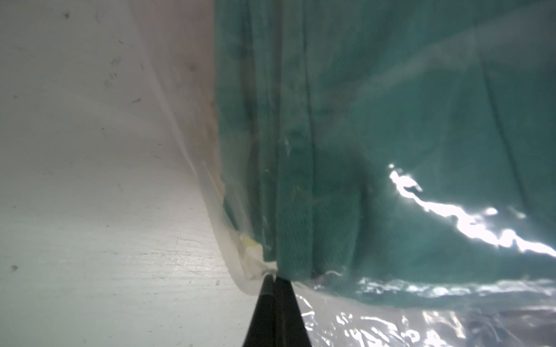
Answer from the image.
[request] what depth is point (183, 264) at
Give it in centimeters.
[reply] 15.1 centimeters or so.
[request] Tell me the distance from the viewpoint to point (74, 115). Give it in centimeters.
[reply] Looks like 11.1 centimeters.
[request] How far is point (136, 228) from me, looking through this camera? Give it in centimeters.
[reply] The camera is 13.3 centimeters from point (136, 228).
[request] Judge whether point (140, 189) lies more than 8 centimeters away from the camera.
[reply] yep
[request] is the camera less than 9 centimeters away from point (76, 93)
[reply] nope
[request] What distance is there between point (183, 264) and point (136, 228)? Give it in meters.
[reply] Approximately 0.040 meters.
